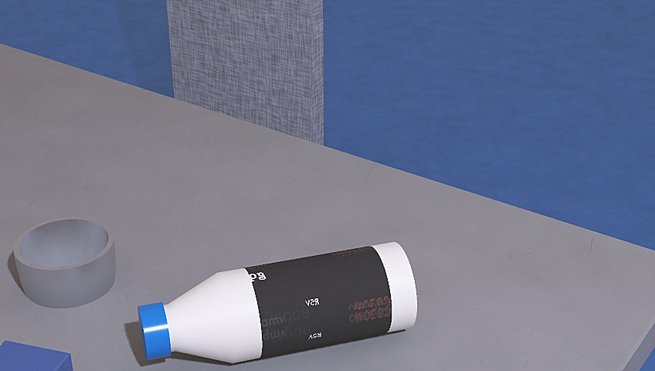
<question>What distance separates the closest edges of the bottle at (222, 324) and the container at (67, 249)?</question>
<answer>About 6.1 cm.</answer>
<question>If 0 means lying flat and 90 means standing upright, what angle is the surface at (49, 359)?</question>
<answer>About 0 degrees.</answer>
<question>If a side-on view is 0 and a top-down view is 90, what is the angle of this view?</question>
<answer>About 30 degrees.</answer>
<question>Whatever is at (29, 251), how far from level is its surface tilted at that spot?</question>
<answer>About 87 degrees.</answer>
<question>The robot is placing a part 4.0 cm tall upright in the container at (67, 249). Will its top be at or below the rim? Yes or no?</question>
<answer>No.</answer>
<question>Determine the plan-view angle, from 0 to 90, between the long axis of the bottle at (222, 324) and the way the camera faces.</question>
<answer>About 73 degrees.</answer>
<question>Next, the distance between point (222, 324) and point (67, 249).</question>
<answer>About 16.6 cm.</answer>
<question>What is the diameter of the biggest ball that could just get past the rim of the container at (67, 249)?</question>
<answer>About 5.4 cm.</answer>
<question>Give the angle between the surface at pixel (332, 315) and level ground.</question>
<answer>About 75 degrees.</answer>
